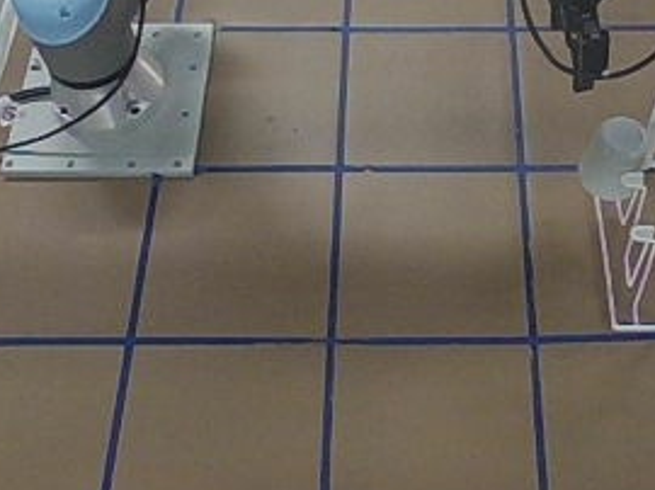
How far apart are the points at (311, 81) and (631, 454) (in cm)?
65.0
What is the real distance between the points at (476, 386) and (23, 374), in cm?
52.7
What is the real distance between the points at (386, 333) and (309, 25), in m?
0.494
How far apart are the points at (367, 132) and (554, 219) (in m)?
0.278
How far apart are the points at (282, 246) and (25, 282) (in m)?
0.316
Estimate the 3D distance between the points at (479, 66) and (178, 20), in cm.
44.0
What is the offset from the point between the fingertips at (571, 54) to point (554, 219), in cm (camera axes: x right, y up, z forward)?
0.6, -18.1, 16.8
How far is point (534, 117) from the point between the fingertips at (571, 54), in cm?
24.8
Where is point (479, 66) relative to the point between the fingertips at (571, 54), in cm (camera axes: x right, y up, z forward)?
-8.3, 3.3, 28.7
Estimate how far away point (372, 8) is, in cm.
131.4
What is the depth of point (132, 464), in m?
0.992
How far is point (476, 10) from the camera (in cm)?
131.0
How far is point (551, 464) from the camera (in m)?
0.987
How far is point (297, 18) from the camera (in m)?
1.303
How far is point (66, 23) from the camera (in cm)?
102.5
